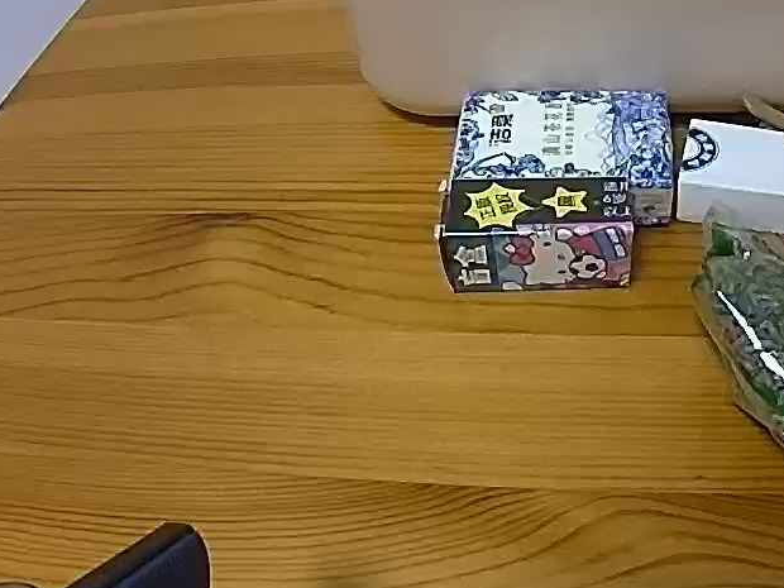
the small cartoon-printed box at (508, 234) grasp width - 1.2 inches
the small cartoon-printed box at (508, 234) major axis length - 2.0 inches
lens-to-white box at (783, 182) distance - 10.6 inches
